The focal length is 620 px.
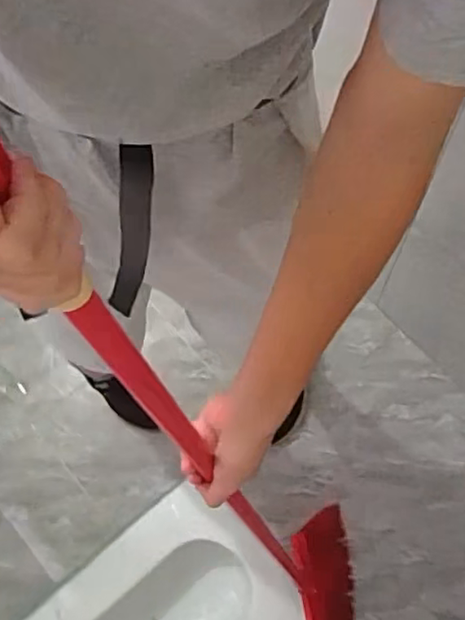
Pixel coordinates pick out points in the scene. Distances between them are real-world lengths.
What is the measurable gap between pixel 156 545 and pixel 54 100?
46.37 inches

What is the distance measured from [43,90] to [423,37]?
0.210 meters

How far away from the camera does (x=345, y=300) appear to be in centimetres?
46.8

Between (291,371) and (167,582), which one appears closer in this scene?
(291,371)

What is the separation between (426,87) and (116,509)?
47.66 inches

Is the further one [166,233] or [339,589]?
[339,589]

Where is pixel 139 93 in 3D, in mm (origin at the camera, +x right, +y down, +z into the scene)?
(-58, -133, 401)

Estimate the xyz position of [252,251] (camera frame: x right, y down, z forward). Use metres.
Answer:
(0.019, -0.056, 0.616)

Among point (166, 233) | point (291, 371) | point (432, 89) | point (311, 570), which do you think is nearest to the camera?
point (432, 89)

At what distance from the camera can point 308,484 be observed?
1361 mm

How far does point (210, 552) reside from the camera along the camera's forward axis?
1.370m

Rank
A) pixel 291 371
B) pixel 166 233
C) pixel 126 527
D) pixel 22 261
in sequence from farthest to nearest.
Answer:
1. pixel 126 527
2. pixel 166 233
3. pixel 291 371
4. pixel 22 261

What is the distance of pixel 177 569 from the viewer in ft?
4.588

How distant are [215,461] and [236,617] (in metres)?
0.910

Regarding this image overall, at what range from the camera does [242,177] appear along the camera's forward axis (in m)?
0.532

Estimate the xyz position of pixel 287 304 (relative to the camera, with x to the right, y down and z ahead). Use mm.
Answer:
(42, -4, 486)

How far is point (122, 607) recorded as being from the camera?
1414 mm

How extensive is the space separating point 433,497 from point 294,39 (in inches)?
45.65

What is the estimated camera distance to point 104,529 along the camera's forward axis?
1.351 metres

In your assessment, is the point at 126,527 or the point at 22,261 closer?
the point at 22,261

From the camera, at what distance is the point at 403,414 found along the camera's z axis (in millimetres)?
1411

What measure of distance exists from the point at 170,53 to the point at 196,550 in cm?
121.3

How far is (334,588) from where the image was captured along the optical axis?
1256 mm
